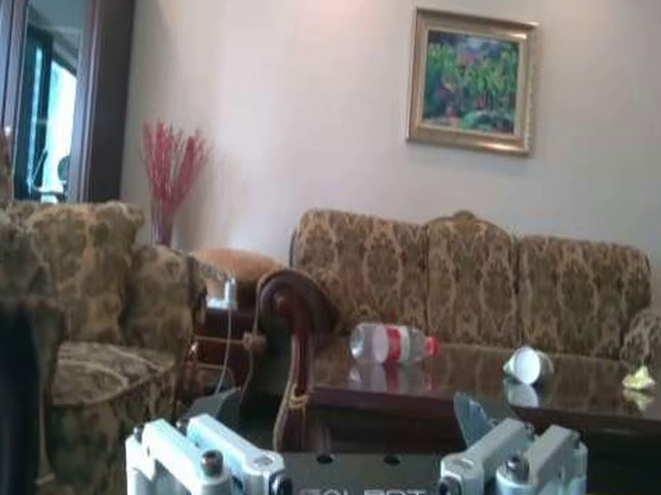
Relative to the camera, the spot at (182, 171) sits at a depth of 2.75 m.
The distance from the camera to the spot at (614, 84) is 2.97 m.
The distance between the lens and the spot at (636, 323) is 2.49 m.
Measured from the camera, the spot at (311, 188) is 2.88 m away.
